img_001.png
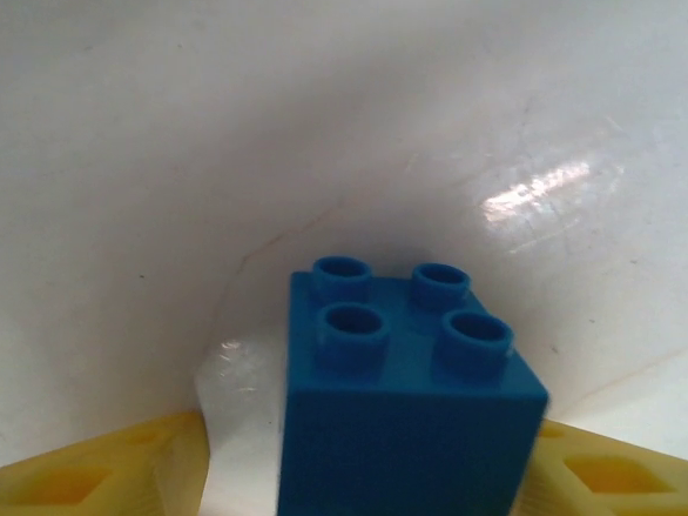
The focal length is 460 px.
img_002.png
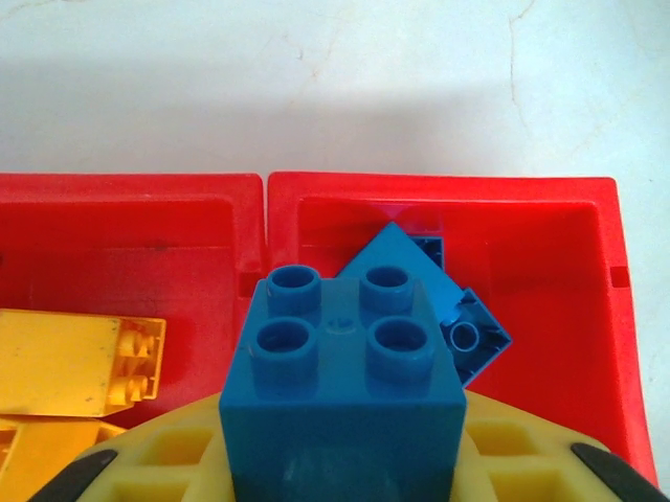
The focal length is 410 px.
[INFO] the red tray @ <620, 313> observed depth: 0.135 metres
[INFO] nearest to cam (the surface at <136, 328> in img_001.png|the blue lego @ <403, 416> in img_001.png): the blue lego @ <403, 416> in img_001.png
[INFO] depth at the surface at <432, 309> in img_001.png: 0.069 metres
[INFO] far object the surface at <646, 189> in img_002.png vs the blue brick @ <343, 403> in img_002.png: the surface at <646, 189> in img_002.png
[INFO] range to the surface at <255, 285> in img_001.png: 0.079 metres
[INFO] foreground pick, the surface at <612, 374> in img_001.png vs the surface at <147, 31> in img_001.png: the surface at <147, 31> in img_001.png
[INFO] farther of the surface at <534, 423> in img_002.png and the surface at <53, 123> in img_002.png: the surface at <53, 123> in img_002.png
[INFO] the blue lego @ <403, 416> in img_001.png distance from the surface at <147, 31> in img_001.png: 0.061 metres
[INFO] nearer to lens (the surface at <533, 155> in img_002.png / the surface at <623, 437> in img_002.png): the surface at <623, 437> in img_002.png
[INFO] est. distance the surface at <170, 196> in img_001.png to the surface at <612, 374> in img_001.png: 0.092 metres
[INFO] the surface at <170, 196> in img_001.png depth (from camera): 0.072 metres
